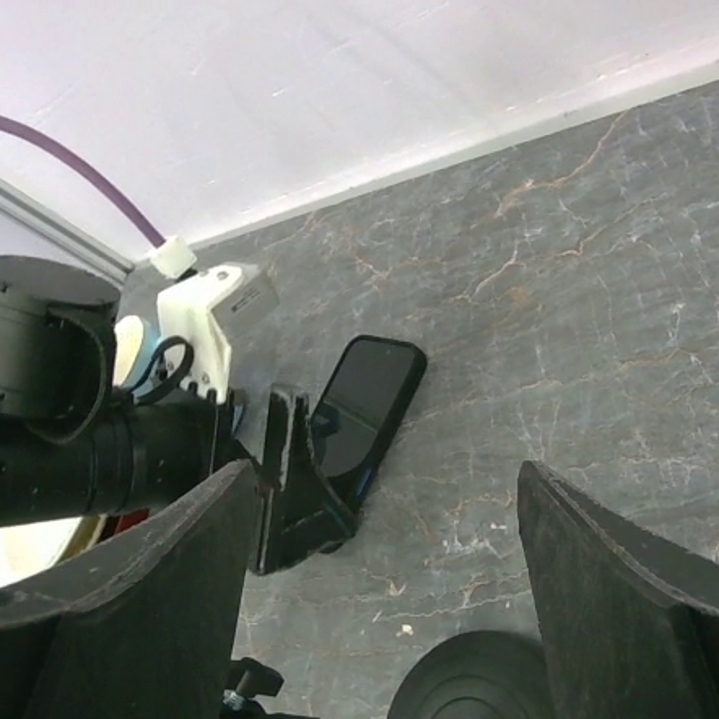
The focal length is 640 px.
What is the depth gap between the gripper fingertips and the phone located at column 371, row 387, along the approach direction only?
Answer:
Looks like 20.0 cm.
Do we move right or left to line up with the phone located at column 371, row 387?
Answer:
That's left.
